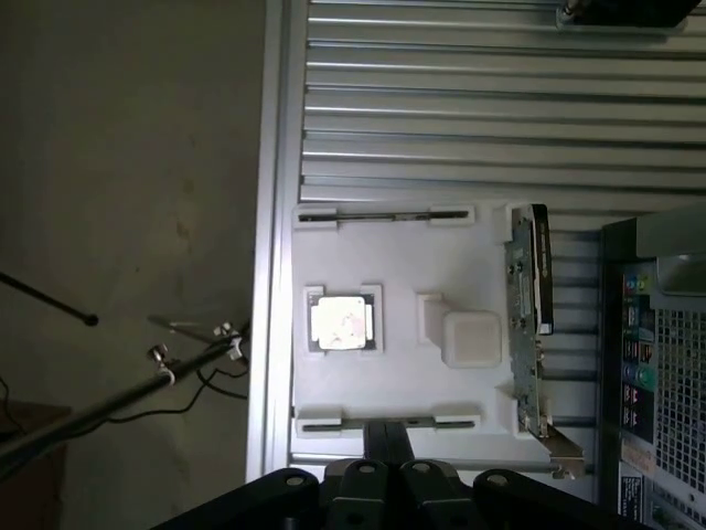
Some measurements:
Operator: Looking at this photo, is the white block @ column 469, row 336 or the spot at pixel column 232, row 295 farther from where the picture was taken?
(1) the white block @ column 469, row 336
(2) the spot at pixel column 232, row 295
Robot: 2
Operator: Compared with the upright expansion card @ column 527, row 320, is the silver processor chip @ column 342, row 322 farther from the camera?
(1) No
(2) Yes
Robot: 2
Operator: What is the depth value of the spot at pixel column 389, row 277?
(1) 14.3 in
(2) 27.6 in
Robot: 1
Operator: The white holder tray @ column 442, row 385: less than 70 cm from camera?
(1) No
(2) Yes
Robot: 2
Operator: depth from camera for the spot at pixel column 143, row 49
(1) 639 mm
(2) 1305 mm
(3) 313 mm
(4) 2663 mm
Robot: 2
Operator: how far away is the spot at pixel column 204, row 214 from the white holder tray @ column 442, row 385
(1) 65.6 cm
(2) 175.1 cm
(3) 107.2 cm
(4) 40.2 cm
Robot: 3
